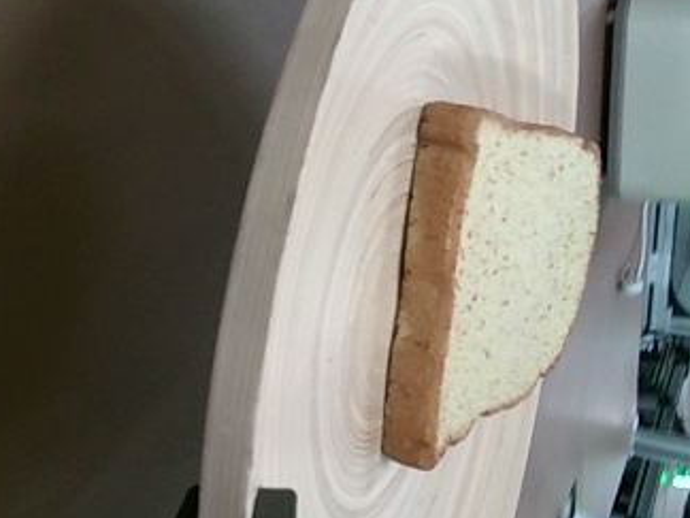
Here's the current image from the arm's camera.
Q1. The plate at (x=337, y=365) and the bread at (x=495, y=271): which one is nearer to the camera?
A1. plate

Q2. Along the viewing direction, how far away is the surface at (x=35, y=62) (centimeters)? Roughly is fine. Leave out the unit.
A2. 21

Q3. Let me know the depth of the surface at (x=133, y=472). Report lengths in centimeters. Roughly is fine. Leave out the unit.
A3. 27

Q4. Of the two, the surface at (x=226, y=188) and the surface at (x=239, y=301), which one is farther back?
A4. surface at (x=226, y=188)

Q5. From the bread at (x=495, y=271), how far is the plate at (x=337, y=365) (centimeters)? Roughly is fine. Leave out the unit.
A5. 8

